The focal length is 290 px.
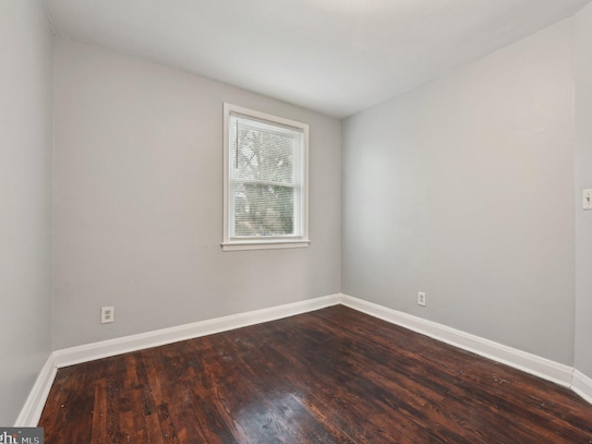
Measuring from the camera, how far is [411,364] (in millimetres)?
2203

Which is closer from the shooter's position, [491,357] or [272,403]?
[272,403]

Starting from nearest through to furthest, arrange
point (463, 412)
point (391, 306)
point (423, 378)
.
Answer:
point (463, 412) → point (423, 378) → point (391, 306)

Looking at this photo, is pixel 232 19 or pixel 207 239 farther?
pixel 207 239

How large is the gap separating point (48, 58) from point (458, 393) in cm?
363

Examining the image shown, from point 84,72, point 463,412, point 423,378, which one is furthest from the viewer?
point 84,72

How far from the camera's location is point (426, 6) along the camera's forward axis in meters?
1.82

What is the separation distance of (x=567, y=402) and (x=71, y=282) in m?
3.53

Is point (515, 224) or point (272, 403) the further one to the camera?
point (515, 224)

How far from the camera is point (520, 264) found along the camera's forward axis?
2101 millimetres

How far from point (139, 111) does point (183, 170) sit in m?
0.60

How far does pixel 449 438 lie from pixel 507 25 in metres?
2.68

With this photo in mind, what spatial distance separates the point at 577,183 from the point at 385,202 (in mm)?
1704

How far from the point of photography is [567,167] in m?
1.85

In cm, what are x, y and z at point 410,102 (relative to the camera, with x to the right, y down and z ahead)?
(123, -128, 297)

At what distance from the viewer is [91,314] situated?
2.44 m

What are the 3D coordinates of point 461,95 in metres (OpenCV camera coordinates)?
(1.51, -1.15, 2.49)

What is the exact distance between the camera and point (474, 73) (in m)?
2.39

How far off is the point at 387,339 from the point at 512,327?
1.03 metres

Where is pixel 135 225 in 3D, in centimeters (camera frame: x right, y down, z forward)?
(-138, 3, 261)

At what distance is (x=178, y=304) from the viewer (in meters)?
2.80

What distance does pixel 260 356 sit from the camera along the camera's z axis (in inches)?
96.0

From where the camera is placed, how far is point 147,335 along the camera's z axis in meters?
2.65
